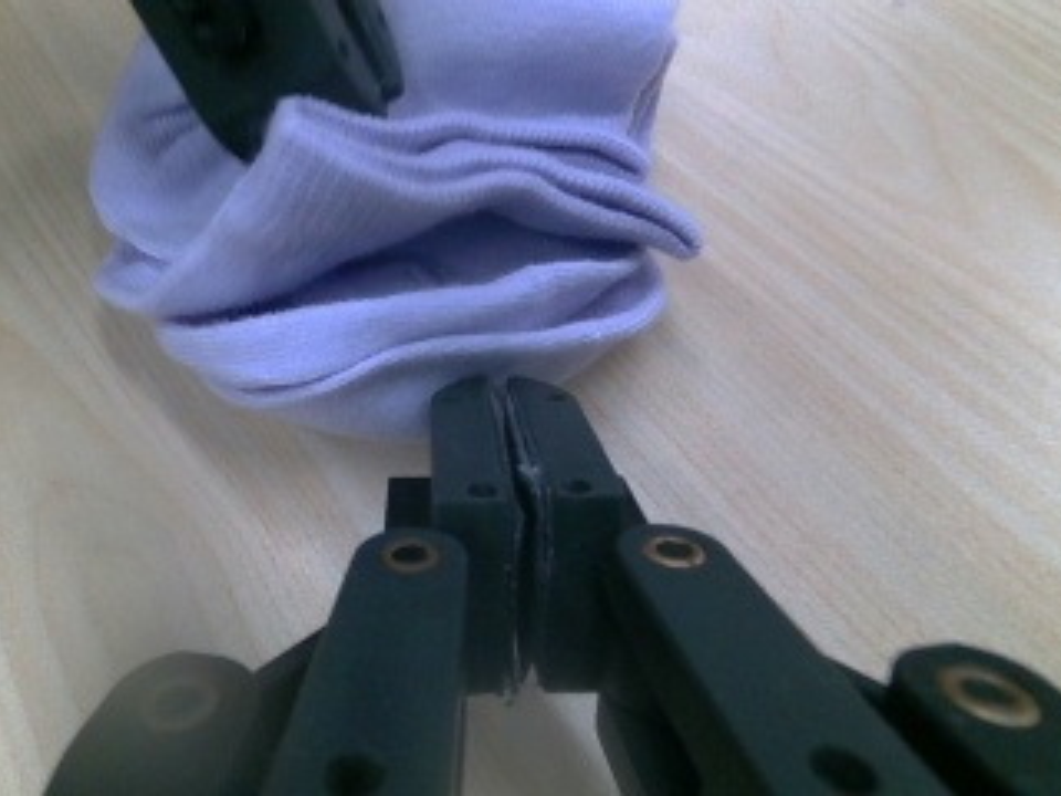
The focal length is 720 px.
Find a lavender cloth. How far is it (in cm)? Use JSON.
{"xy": [412, 257], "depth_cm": 9.8}
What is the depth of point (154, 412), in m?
0.121
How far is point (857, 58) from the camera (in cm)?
15.9
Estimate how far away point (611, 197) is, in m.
0.098
